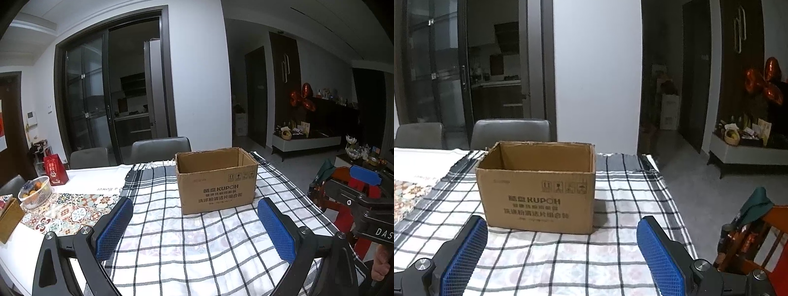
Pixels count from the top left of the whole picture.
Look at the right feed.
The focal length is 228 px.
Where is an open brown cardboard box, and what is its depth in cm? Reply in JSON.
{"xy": [539, 192], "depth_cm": 41.6}
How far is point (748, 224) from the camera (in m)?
0.406
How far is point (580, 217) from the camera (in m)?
0.432
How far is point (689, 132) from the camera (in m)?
2.922
